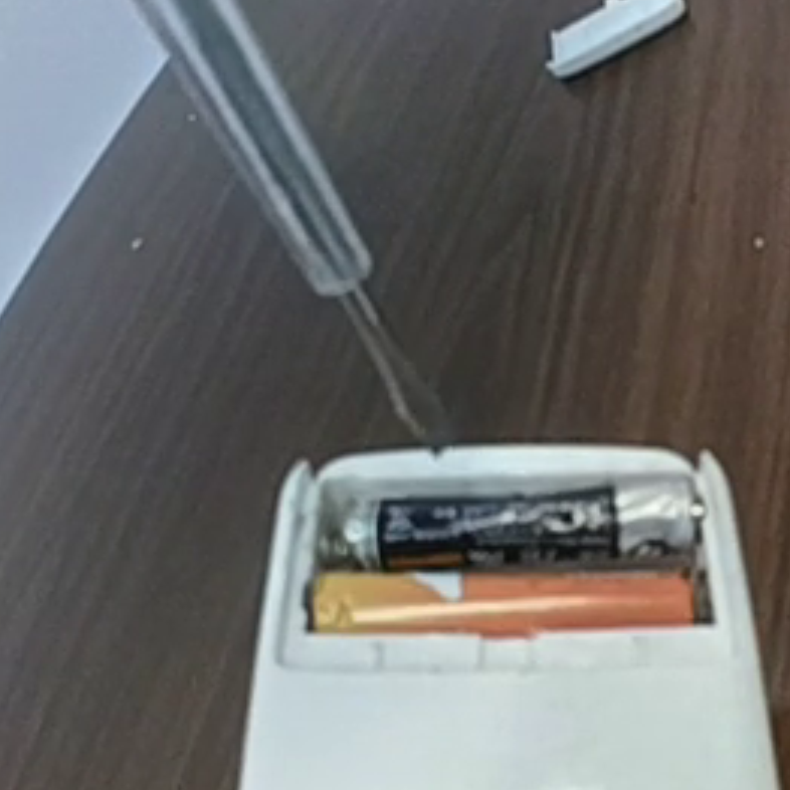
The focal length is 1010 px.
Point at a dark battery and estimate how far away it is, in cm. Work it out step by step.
Position in the image: (634, 523)
Edge pixels: (327, 523), (698, 523)
Span in pixels = 698 - 327 = 371 px
Actual span: about 4.4 cm
Distance = focal length * actual span / span in pixels = 1010 * 4.4 / 371 = 12.0 cm
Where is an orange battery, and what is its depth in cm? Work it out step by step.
Position in the image: (508, 607)
Edge pixels: (312, 606), (692, 606)
Span in pixels = 692 - 312 = 380 px
Actual span: about 4.2 cm
Distance = focal length * actual span / span in pixels = 1010 * 4.2 / 380 = 11.2 cm
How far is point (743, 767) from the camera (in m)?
0.092
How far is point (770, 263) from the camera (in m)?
0.224
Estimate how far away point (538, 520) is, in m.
0.118
